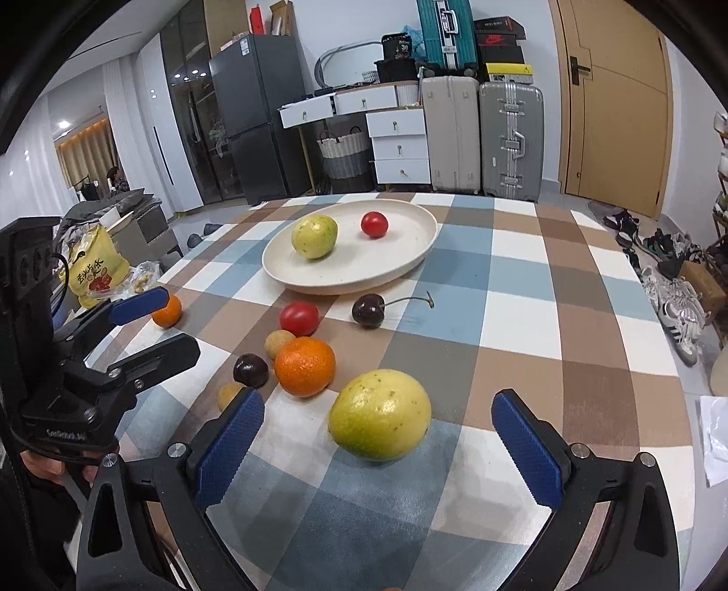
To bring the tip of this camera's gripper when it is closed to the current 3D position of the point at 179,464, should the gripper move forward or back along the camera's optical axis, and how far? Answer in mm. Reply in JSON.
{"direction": "back", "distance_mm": 74}

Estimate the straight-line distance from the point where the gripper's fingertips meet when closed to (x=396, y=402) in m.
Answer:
0.016

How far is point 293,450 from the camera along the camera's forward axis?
0.175 m

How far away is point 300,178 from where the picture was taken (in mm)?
2286

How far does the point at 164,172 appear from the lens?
2.609 metres

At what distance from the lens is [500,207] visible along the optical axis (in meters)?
0.408

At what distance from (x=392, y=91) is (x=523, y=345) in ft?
6.373

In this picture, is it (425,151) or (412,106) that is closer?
(412,106)

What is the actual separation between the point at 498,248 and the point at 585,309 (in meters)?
0.135

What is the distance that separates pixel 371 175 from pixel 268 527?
2376mm

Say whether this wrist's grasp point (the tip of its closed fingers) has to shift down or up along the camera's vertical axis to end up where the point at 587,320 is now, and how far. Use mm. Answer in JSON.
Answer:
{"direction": "up", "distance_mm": 31}

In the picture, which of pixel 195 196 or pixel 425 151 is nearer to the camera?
pixel 425 151

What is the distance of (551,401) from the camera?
167 mm

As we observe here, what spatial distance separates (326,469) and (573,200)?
7.783 feet

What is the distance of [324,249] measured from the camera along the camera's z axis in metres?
0.329

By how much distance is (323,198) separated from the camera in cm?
54.9

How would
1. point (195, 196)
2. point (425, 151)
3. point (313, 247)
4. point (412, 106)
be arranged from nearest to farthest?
point (313, 247), point (412, 106), point (425, 151), point (195, 196)

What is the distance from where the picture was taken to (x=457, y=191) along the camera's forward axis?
5.790ft

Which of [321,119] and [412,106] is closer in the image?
[412,106]

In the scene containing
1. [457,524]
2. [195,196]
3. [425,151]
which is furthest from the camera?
[195,196]

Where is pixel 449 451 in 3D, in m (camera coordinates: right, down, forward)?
(0.047, 0.088, 0.160)

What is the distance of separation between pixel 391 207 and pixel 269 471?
37.2 centimetres

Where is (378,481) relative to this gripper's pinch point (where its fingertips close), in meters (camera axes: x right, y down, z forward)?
(0.000, 0.068, 0.023)

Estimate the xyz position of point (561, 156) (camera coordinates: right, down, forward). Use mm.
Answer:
(1472, -1261, 1597)

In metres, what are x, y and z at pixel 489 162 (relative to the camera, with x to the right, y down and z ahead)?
(0.745, -1.003, 1.542)

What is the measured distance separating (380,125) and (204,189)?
8.265 feet

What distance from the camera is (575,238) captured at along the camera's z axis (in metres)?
0.314
